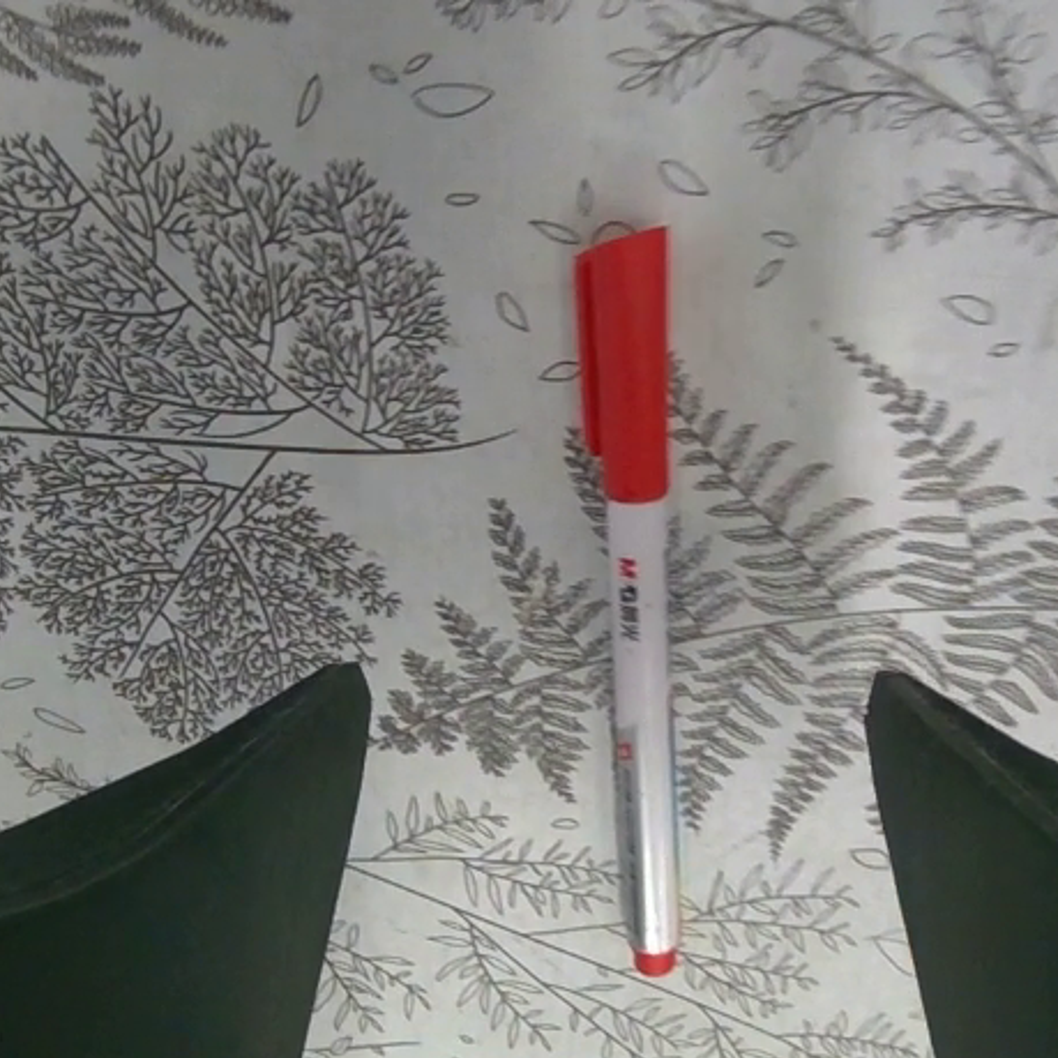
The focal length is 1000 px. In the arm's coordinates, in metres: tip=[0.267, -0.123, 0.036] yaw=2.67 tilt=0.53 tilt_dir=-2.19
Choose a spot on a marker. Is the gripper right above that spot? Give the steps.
Marker: pixel (621, 266)
Where the gripper would land: (613, 634)
Error right in the image: about 0.002 m
Error up in the image: about 0.060 m
Image right, in the arm's axes = (cos(yaw), sin(yaw)) = (cos(2.67), sin(2.67)) = (-0.891, 0.454)
Image up, in the arm's axes = (-sin(yaw), cos(yaw)) = (-0.454, -0.891)
Move = error right * image right + error up * image up = 0.002 * (-0.891, 0.454) + 0.060 * (-0.454, -0.891) = (-0.029, -0.053) m
Goal = tip + move = (0.267, -0.123) + (-0.029, -0.053) = (0.238, -0.176) m
Length of the move = sqrt((-0.029)^2 + (-0.053)^2) = 0.060 m
Lined up (within 0.02 m)? 0.060 >= 0.02, so no
